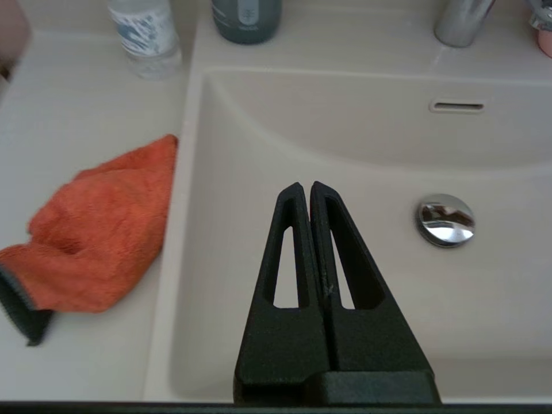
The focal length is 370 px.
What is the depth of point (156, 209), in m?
0.343
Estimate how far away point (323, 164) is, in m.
0.485
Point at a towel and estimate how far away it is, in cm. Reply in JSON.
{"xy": [69, 272], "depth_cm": 28.2}
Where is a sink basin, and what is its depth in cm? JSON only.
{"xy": [519, 302], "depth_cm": 39.2}
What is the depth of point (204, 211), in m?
0.360
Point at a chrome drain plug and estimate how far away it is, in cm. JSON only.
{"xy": [445, 219], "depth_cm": 43.6}
